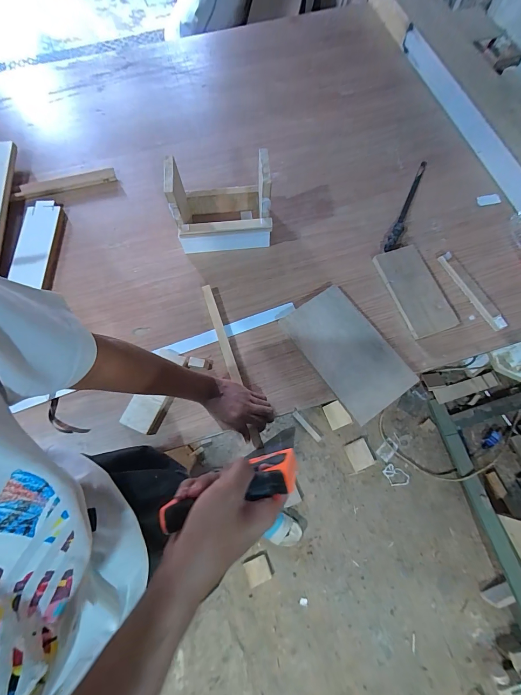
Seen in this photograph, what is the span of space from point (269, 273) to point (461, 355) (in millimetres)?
438

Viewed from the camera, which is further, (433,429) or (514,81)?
(433,429)

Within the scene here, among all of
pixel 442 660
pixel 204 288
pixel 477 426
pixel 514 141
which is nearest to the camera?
pixel 204 288

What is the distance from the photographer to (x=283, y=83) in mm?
894

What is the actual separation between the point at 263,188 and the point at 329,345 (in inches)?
12.94

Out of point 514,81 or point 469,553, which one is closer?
point 514,81

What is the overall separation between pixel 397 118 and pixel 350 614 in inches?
62.78

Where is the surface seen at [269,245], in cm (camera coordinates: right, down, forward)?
(2.2, -23.7, 73.2)

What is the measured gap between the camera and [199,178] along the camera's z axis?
789 mm

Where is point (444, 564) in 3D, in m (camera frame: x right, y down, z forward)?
(0.668, 0.790, 1.142)

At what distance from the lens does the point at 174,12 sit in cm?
194.0

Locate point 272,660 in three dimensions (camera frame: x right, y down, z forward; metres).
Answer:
(0.041, 1.069, 1.072)

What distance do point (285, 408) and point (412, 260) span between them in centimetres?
42.6

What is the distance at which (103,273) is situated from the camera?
2.343 feet

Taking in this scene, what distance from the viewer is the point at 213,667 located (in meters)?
1.061

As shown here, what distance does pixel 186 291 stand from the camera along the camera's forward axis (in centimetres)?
69.4

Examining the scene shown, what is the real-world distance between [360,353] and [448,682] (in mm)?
1231

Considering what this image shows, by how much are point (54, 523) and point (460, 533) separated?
1407 millimetres

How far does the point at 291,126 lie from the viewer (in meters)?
0.862

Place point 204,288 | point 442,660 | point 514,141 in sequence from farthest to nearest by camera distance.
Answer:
point 442,660 → point 514,141 → point 204,288

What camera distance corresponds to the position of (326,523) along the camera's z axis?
1.209 m

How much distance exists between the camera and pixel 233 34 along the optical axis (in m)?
0.941

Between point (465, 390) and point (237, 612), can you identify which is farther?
point (465, 390)
